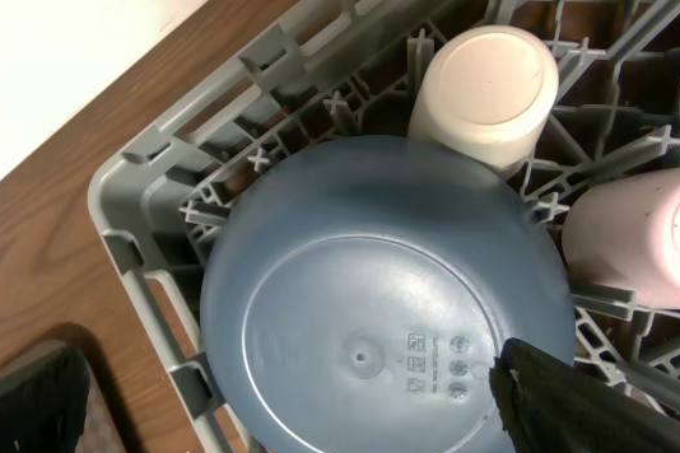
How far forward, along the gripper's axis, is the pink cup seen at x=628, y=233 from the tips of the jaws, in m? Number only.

0.092

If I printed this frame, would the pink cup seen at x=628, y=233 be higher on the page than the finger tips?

yes

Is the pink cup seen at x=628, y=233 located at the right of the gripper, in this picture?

yes

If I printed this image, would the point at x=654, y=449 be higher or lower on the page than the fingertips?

lower

